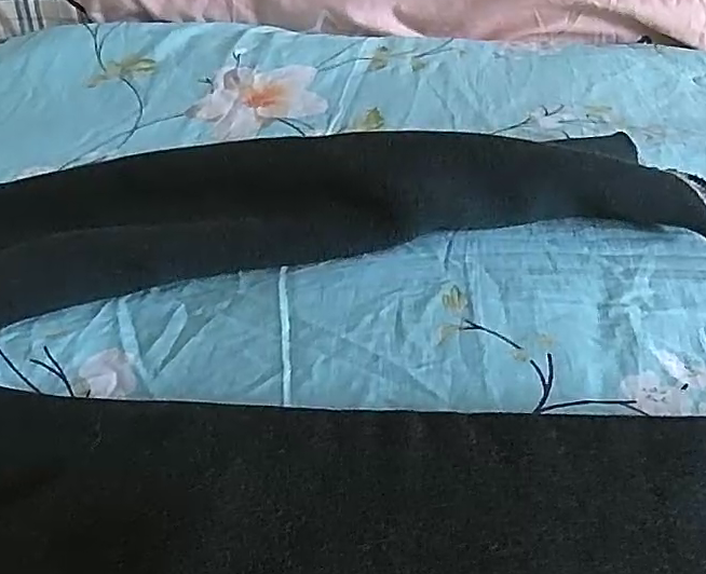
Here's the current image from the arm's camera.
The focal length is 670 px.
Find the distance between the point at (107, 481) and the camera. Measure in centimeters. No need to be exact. The point at (107, 481) sits about 19 cm away.
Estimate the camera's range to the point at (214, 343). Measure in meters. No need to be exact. 0.27 m or so.
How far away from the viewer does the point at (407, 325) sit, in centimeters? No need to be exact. Roughly 26 cm from the viewpoint.
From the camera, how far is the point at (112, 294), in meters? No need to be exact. Roughly 0.30 m.
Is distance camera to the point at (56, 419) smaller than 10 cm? no
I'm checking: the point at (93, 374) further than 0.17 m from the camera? yes
